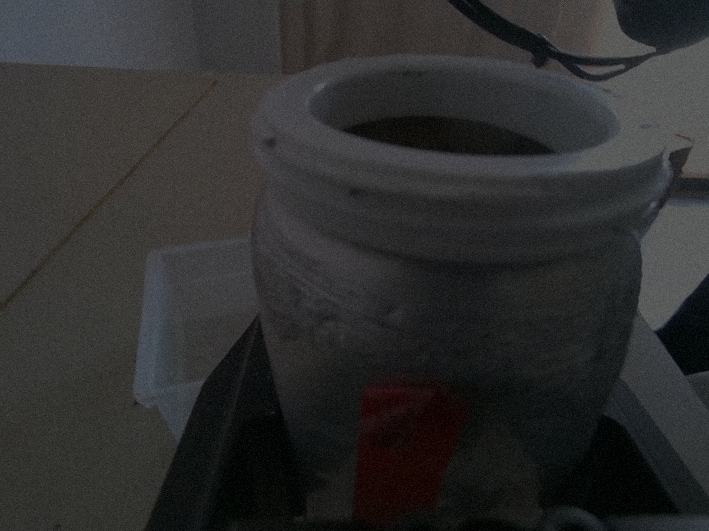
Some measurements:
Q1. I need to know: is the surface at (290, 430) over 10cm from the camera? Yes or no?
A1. No.

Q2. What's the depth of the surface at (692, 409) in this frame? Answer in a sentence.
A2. The camera is 22cm from the surface at (692, 409).

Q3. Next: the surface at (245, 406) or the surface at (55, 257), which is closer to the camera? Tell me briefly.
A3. Going with the surface at (245, 406).

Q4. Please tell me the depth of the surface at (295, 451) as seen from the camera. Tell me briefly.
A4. 6cm, roughly.

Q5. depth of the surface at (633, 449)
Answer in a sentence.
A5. The surface at (633, 449) sits about 6cm away.

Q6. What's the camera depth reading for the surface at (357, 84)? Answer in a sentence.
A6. It's 6cm away.

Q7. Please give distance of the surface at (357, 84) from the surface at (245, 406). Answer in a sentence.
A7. They're about 5cm apart.

